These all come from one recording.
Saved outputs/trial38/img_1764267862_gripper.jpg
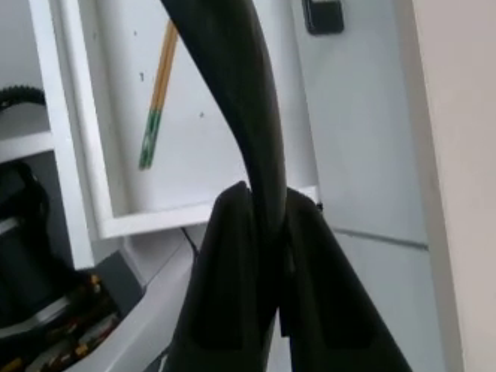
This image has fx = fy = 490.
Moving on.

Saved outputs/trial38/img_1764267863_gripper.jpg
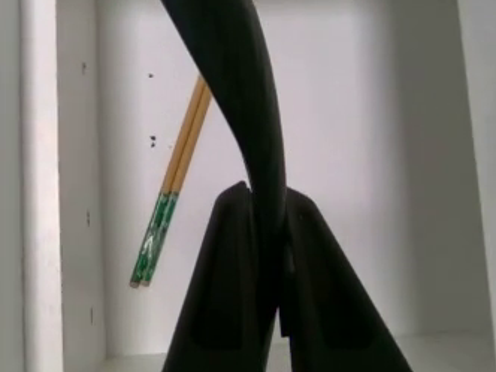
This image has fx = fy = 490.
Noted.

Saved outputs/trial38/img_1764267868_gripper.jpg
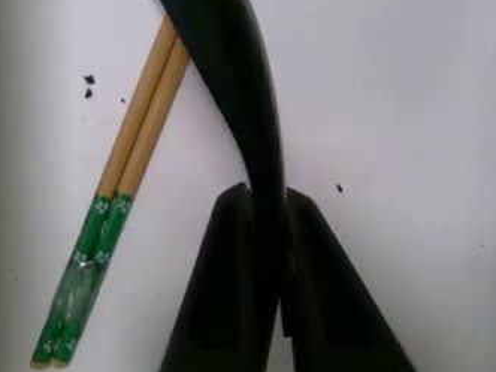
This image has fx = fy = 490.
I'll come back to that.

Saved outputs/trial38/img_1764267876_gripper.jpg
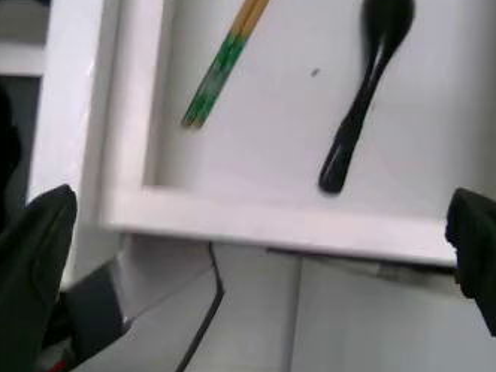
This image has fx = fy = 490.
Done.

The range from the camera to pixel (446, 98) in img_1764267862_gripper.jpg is 7.5 inches.
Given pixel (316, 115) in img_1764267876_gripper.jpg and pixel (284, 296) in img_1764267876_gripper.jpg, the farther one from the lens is pixel (284, 296) in img_1764267876_gripper.jpg.
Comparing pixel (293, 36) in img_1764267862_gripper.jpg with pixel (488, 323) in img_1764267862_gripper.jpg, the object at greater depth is pixel (293, 36) in img_1764267862_gripper.jpg.
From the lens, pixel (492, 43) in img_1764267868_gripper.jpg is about 7.4 inches away.
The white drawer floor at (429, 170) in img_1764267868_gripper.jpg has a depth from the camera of 7.5 inches.
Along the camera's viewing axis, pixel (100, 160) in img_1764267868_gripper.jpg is 7.6 inches out.
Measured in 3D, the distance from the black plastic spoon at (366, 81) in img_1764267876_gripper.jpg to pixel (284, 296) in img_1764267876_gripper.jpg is 18.1 inches.
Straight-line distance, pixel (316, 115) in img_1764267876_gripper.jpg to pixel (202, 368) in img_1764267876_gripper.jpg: 18.6 inches.
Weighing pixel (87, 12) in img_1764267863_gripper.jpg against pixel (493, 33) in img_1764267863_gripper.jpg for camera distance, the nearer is pixel (493, 33) in img_1764267863_gripper.jpg.
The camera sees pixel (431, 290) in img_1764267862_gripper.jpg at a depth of 9.7 inches.
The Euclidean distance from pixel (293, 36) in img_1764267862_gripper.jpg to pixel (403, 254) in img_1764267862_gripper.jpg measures 15.3 inches.
